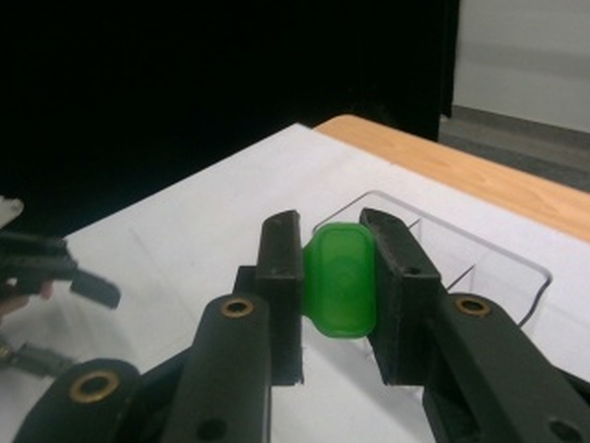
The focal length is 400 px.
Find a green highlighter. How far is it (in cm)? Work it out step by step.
Position in the image: (340, 294)
Edge pixels: (340, 224), (340, 336)
Span in the image = 336 − 224 = 112 px
True span ≈ 2.5 cm
Distance from the camera = focal length × true span ÷ span in the image = 400 × 2.5 ÷ 112 = 8.9 cm
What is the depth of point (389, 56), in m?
1.371
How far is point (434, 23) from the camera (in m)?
1.288
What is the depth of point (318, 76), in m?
1.234
